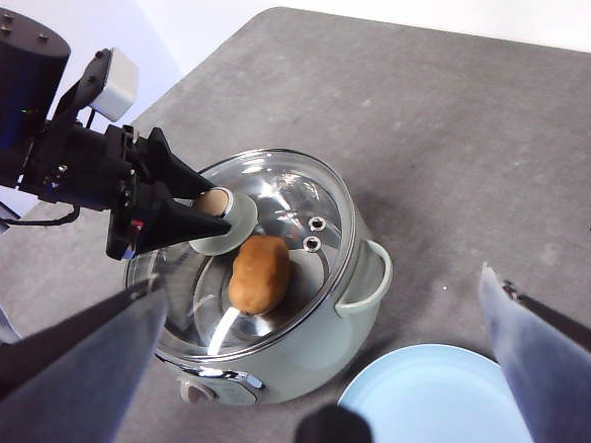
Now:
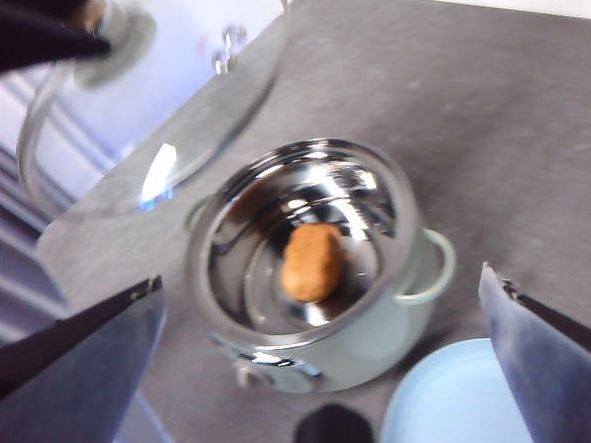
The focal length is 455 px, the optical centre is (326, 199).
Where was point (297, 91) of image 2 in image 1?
[253, 107]
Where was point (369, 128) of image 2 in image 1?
[323, 144]
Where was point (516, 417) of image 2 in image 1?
[454, 422]
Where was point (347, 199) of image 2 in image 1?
[295, 213]
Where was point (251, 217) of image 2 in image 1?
hidden
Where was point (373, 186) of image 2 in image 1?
[320, 198]
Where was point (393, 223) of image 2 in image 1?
[337, 233]
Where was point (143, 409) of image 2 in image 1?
hidden
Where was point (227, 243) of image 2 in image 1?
[174, 260]
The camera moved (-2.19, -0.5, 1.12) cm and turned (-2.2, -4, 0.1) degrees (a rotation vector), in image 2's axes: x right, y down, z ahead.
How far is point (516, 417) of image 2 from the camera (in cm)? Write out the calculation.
In image 1: (454, 422)
Lens distortion: small
Corrected for the turn = (454, 422) rotated by (2.2, 4, -0.1) degrees = (487, 405)
Shift in x = 487 - 516 = -29 px
Pixels from centre = 487 - 326 = 161 px
Depth = (focal length · move right - pixels from centre · move ahead) / shift = (455 · (-2.19) - 161 · 1.12) / (-29) = (-996.45 - 180.32) / (-29) = -1176.77 / (-29) = 40.6 cm
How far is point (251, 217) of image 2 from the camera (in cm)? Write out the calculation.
In image 1: hidden, so can't triangulate
Depth ≈ 52.5 cm
